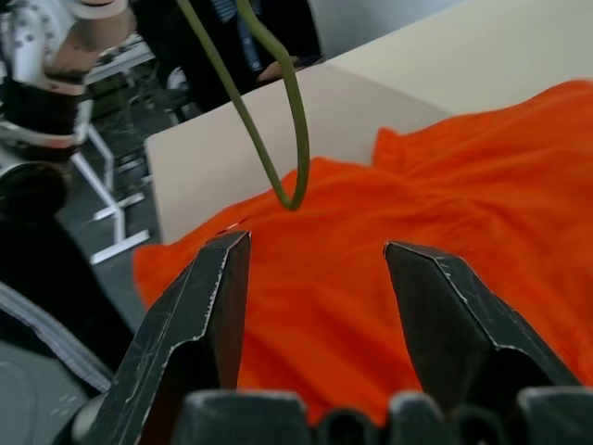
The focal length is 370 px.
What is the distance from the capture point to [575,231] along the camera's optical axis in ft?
0.80

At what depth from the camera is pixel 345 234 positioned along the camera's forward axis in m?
0.32

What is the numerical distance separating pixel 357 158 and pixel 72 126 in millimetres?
294

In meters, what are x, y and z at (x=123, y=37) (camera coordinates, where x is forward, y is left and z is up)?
(0.302, 0.140, 0.153)

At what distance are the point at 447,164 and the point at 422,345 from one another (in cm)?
29.5

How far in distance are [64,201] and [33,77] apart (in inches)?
4.54

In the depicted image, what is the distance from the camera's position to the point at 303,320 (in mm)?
254

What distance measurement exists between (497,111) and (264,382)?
0.38m

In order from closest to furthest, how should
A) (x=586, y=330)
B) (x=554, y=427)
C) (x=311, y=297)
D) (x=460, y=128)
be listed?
(x=554, y=427), (x=586, y=330), (x=311, y=297), (x=460, y=128)

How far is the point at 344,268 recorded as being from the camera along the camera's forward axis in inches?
11.27

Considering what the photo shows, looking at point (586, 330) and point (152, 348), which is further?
point (586, 330)

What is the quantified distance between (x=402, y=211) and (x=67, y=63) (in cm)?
31.1

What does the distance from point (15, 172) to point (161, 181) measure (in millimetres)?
214

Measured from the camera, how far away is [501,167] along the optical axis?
12.22 inches

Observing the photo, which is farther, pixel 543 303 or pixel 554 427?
pixel 543 303

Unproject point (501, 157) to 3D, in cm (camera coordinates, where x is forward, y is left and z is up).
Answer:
(32.8, -19.0, 5.8)

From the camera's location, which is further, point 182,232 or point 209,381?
point 182,232

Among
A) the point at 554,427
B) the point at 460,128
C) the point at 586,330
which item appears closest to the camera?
the point at 554,427

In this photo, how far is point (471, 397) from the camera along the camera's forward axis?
0.213 ft

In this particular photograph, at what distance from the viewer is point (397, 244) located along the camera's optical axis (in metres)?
0.10

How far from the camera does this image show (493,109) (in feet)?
1.39

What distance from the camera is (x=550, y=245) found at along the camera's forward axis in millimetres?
243

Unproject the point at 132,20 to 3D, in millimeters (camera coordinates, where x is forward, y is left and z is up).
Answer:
(292, 129, 162)
